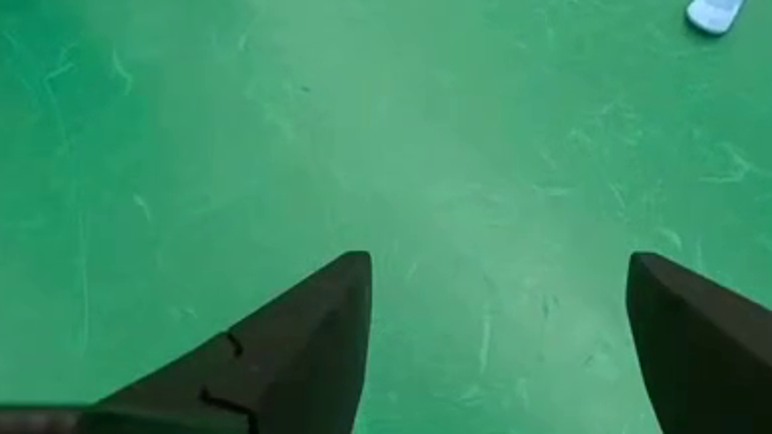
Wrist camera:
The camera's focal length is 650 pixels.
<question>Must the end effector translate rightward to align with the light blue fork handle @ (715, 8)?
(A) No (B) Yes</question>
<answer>B</answer>
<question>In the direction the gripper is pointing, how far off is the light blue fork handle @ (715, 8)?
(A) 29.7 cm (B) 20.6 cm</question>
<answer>B</answer>
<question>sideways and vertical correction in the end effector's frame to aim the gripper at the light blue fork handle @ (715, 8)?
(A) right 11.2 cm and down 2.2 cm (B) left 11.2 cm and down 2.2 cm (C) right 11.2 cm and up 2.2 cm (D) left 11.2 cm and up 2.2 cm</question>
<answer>C</answer>
